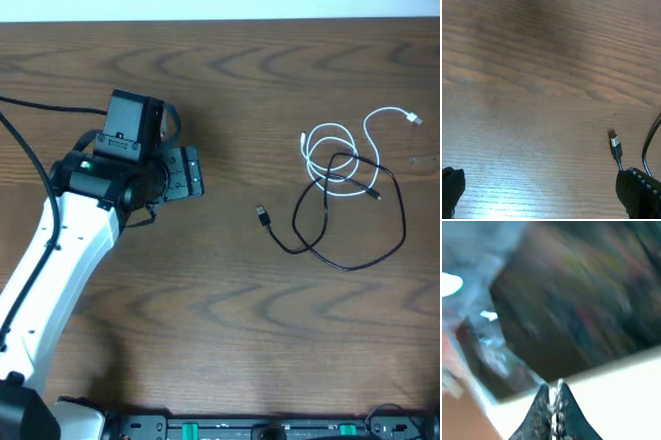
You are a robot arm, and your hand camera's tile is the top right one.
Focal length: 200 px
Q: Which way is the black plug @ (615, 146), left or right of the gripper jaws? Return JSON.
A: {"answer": "right"}
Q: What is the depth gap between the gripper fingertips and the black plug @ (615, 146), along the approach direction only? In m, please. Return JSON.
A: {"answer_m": 0.153}
